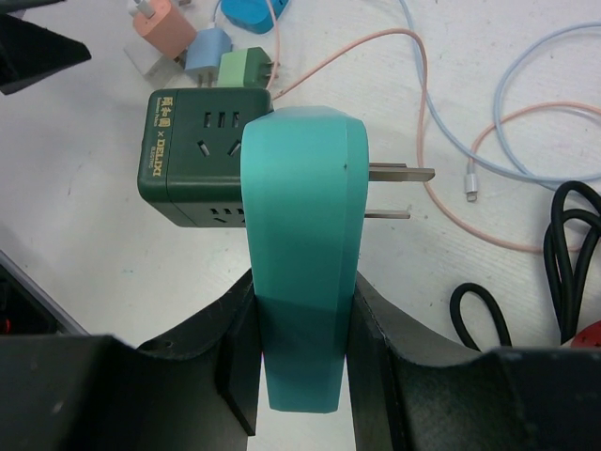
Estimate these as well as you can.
To put the green charger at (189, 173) at the image centre by sliding the object itself, should it move left or right?

right

In a nearest-first ordering of the plug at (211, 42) and the green charger by distance from the camera, would placing the green charger first be correct or wrong?

correct

If a printer prints this photo starting from its bottom edge, which of the plug or the green charger gets printed first?

the green charger

